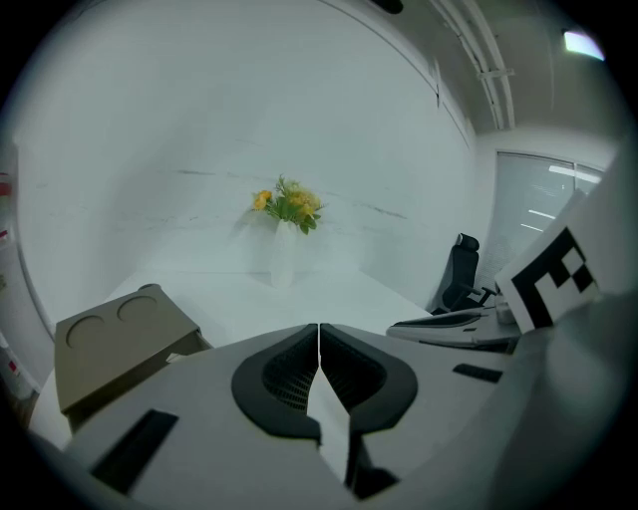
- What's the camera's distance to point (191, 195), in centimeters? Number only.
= 32.3
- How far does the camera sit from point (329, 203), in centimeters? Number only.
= 51.9
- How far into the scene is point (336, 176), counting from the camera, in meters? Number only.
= 0.497
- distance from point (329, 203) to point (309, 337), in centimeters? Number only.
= 49.0
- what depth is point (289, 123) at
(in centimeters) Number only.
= 36.9
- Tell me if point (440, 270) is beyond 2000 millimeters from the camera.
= nope
